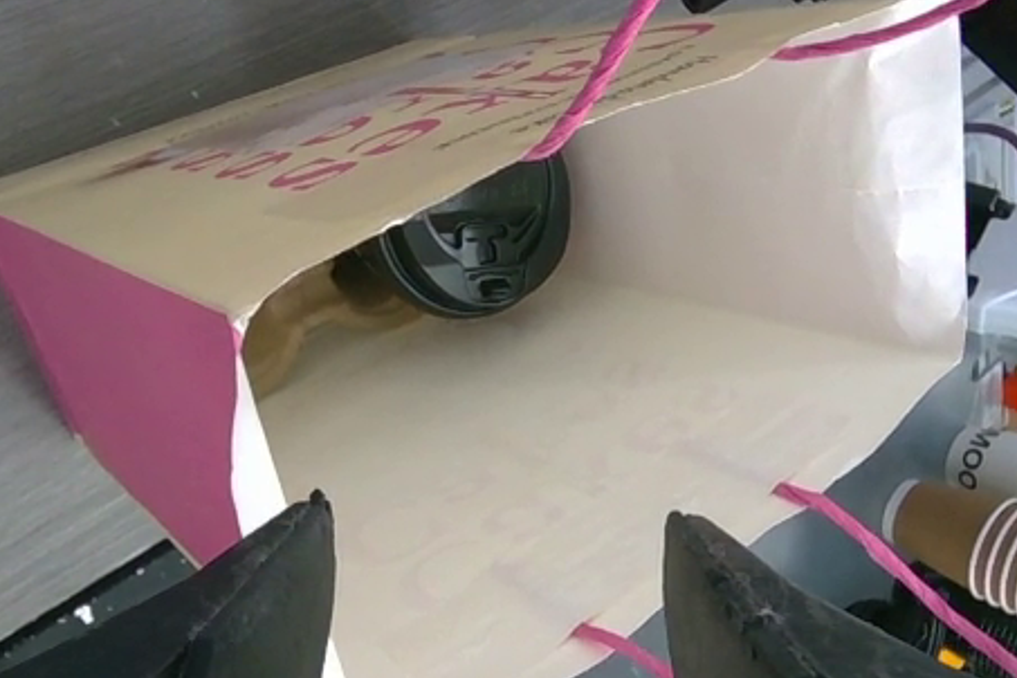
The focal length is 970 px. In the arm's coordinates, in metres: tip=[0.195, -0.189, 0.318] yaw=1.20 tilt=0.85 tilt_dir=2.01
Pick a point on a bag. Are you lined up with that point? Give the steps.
Bag: at (733, 340)
Spot straight below the gripper: (23, 268)
Gap right in the image ~ 0.186 m
Gap up in the image ~ -0.019 m
Image right, in the arm's axes = (cos(yaw), sin(yaw)) = (cos(1.20), sin(1.20)) = (0.362, 0.932)
Image up, in the arm's axes = (-sin(yaw), cos(yaw)) = (-0.932, 0.362)
Move = gap right * image right + gap up * image up = 0.186 * (0.362, 0.932) + (-0.019) * (-0.932, 0.362) = (0.085, 0.166) m
New position = tip + move = (0.195, -0.189) + (0.085, 0.166) = (0.280, -0.023) m
Length of the move = sqrt(0.085**2 + 0.166**2) = 0.186 m
Lined up (within 0.02 m)? 0.186 >= 0.02, so no
